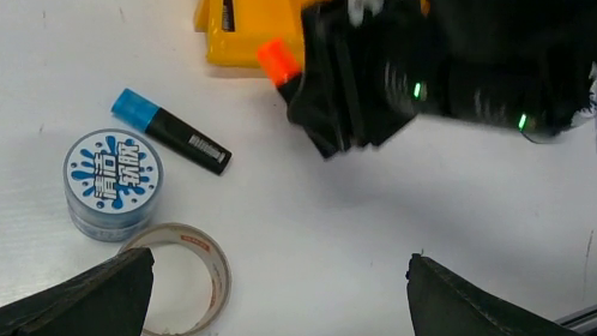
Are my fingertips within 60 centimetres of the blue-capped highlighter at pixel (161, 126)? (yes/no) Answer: Yes
